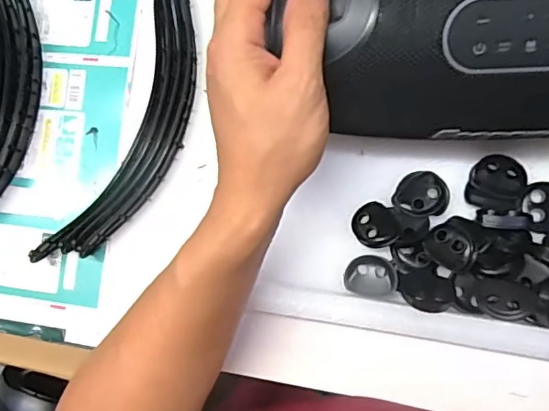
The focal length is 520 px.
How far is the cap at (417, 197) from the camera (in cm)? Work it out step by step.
Opposite edges: (392, 196), (449, 196)
Real size: about 4.1 cm
Size in pixels = 449 - 392 = 57 px
Distance from the camera = focal length * real size / size in pixels = 520 * 4.1 / 57 = 37.4 cm
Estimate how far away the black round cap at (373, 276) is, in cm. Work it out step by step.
Opposite edges: (343, 276), (397, 276)
Real size: about 3.9 cm
Size in pixels = 397 - 343 = 54 px
Distance from the camera = focal length * real size / size in pixels = 520 * 3.9 / 54 = 37.6 cm
